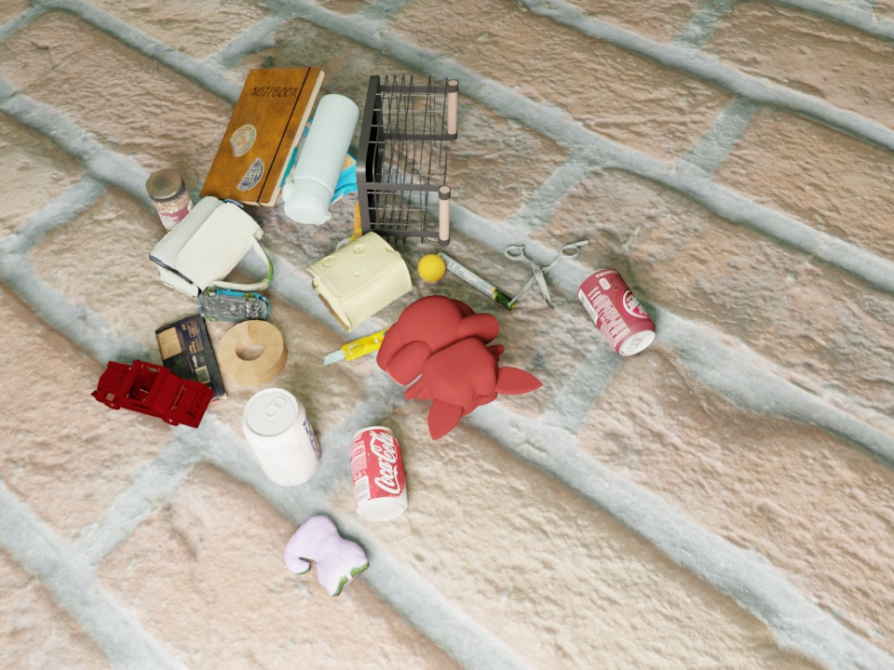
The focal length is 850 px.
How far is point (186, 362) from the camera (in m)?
1.20
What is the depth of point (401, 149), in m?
1.20
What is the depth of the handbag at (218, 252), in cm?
127.4
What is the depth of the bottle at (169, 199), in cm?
131.6
